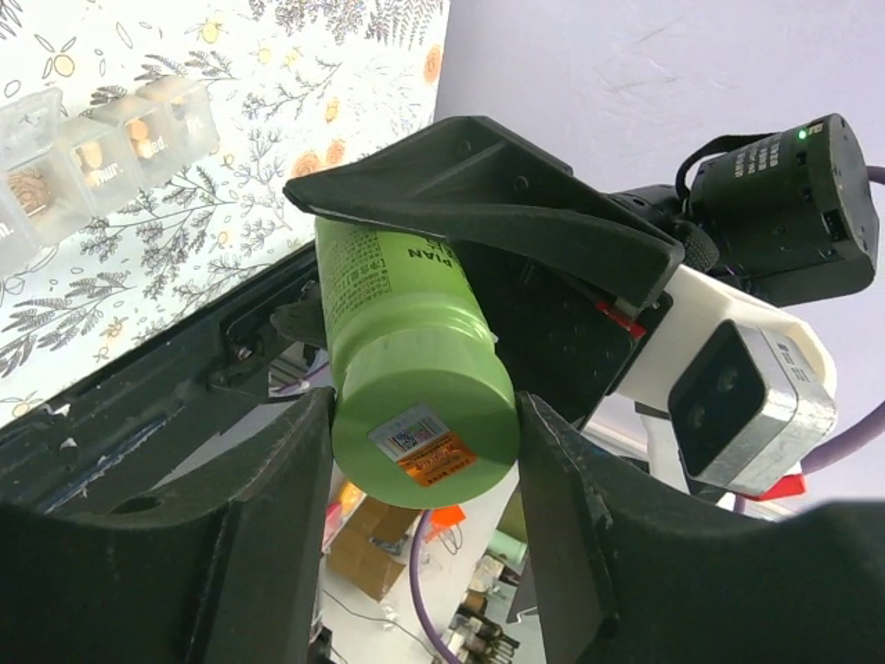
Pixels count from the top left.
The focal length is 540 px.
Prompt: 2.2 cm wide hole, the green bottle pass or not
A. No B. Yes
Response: A

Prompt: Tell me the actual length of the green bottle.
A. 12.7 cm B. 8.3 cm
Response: B

